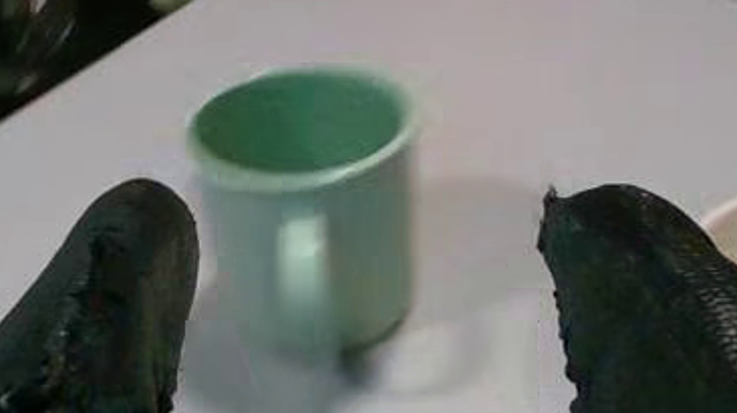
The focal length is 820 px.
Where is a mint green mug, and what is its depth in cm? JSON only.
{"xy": [303, 150], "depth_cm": 30.8}
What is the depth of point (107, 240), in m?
0.080
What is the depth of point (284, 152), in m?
0.307
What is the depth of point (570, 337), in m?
0.091
